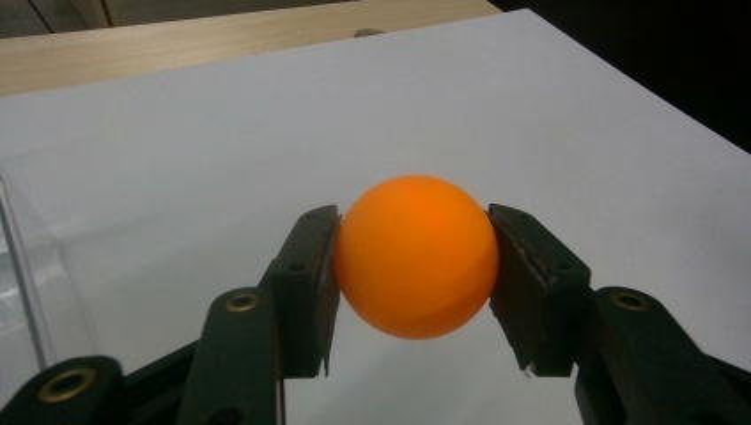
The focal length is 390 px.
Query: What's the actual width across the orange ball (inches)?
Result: It's about 1.3 in across.
